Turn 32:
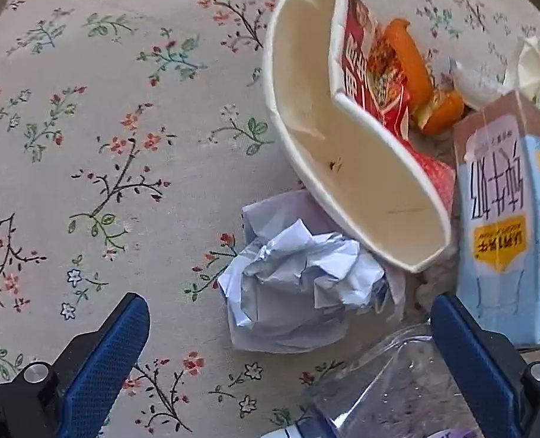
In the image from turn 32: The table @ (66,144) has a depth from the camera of 18.8 centimeters.
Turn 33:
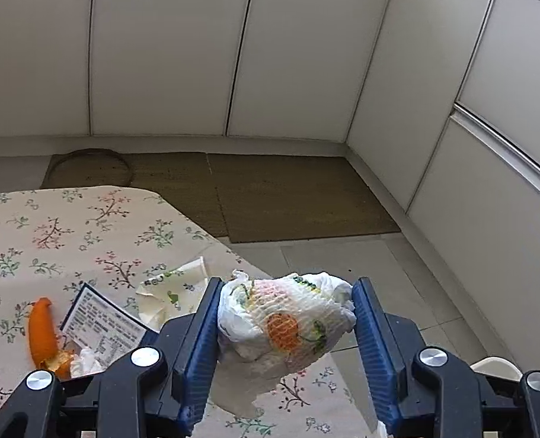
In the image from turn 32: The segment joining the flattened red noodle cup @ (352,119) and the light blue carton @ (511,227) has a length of 8.2 centimeters.
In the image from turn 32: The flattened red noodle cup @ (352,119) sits 11.9 centimeters from the camera.
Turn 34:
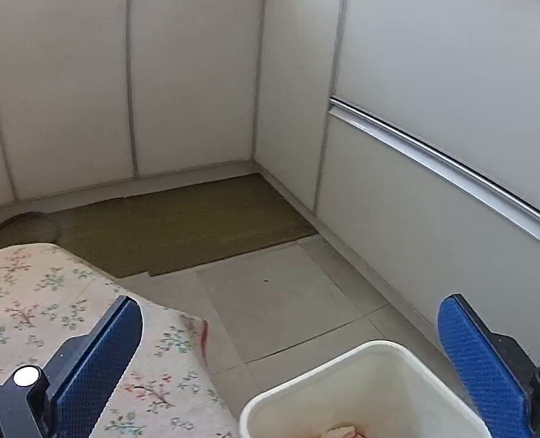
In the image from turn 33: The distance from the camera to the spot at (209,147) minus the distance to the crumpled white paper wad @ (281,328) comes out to 99.4 centimeters.
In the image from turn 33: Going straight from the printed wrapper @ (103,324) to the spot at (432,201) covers 75.7 centimeters.
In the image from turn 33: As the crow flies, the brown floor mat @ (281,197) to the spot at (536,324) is 72.1 centimeters.
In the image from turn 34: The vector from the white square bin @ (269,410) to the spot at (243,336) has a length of 38.5 centimeters.
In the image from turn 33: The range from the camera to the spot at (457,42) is 67.7 centimeters.
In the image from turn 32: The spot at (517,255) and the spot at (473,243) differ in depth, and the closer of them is the spot at (517,255).
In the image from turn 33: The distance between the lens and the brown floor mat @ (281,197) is 101.8 centimeters.
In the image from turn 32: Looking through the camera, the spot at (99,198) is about 18.4 centimeters away.
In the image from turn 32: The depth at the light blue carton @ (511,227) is 12.8 centimeters.
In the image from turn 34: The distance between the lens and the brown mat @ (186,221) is 106.5 centimeters.
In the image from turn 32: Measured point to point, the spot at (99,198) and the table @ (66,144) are 4.2 centimeters apart.
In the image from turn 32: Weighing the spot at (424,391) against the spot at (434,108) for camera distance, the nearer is the spot at (424,391).
